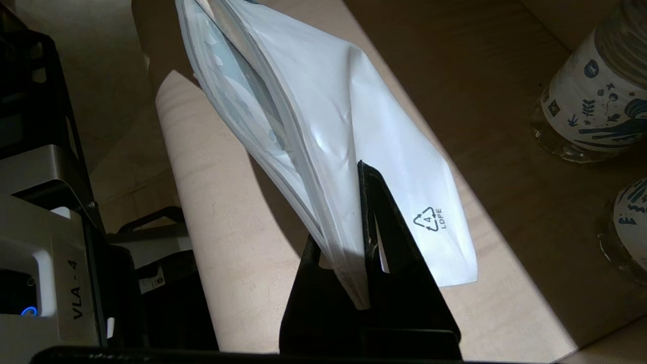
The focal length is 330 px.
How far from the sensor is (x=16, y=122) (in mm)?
411

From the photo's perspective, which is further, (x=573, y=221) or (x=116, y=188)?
(x=116, y=188)

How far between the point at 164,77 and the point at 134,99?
114.2 cm

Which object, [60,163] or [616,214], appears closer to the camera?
[616,214]

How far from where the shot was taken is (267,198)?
0.246 metres

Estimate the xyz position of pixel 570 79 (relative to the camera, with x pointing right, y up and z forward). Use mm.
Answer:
(155, 63, 205)

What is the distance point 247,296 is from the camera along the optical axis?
21.8 centimetres

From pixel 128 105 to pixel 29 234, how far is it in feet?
3.728

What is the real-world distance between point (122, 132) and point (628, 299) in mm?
1402

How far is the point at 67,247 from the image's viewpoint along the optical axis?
330mm

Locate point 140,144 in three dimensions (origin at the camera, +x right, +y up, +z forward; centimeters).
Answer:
(-66.0, 12.7, 118.1)

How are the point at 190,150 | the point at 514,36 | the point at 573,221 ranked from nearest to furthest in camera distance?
the point at 573,221
the point at 190,150
the point at 514,36

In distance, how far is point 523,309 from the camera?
20.3 centimetres

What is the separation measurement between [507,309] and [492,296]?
0.011 meters

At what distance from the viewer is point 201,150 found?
0.882 feet

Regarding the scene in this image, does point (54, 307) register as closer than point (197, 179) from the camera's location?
No

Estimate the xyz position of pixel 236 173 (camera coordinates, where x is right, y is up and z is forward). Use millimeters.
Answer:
(-68, 6, 257)

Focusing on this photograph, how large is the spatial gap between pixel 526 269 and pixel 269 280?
0.170m

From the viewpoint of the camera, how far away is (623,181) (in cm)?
23.4

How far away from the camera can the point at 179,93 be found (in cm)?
29.5

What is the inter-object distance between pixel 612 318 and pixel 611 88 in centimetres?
13.7

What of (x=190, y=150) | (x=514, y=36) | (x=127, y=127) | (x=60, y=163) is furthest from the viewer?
(x=127, y=127)

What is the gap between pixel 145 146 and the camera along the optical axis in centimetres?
117.6
